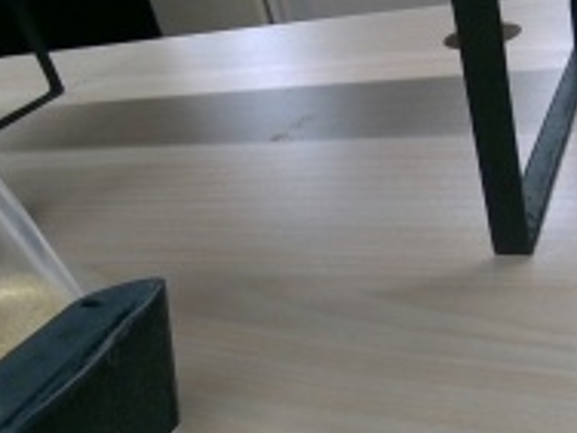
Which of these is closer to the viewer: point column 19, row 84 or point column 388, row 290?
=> Of point column 388, row 290 and point column 19, row 84, the one nearer the lens is point column 388, row 290.
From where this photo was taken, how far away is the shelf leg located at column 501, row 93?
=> From the viewpoint of this photo, the shelf leg located at column 501, row 93 is 242 millimetres away.
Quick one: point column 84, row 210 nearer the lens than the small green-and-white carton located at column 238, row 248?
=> I can't tell, because I don't see any small green-and-white carton.
